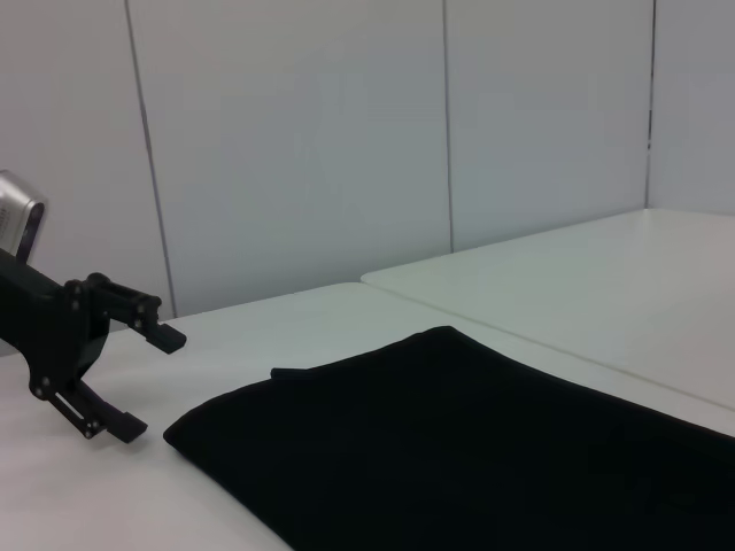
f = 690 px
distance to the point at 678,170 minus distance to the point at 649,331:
49.8 cm
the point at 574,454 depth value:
41.4 cm
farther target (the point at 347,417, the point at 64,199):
the point at 64,199
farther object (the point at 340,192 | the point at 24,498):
the point at 340,192
